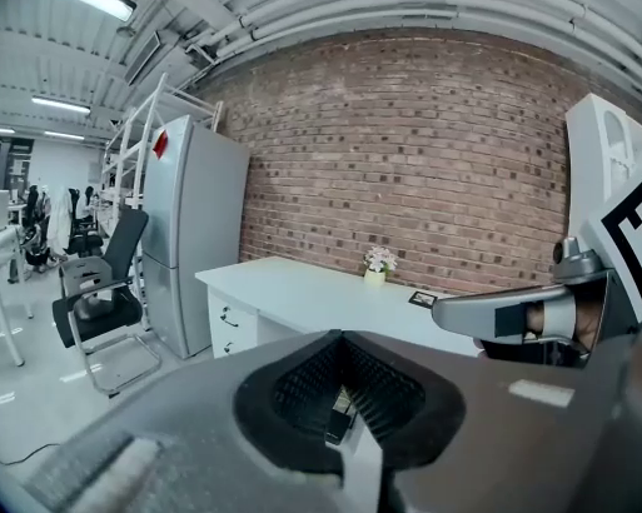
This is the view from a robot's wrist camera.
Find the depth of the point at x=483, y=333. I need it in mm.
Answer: 100 millimetres
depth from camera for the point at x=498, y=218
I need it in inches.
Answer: 28.9 inches
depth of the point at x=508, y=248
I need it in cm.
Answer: 73.1 centimetres
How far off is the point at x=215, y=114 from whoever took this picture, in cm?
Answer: 135.7 centimetres
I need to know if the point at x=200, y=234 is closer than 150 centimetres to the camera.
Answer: yes
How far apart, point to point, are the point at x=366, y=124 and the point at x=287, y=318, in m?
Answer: 1.107 metres
